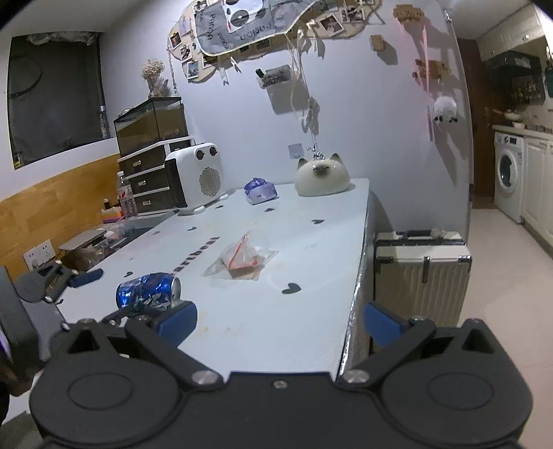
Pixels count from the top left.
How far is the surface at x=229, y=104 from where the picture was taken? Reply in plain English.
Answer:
The surface at x=229, y=104 sits 94.4 centimetres from the camera.
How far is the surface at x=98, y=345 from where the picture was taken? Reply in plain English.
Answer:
The surface at x=98, y=345 sits 6.1 centimetres from the camera.
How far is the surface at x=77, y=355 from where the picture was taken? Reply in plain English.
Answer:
The surface at x=77, y=355 sits 5.0 centimetres from the camera.
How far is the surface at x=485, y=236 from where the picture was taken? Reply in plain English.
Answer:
The surface at x=485, y=236 sits 164.3 centimetres from the camera.
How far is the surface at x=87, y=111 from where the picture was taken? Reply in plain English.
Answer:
The surface at x=87, y=111 sits 102.6 centimetres from the camera.
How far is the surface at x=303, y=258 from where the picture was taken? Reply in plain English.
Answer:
The surface at x=303, y=258 sits 43.8 centimetres from the camera.
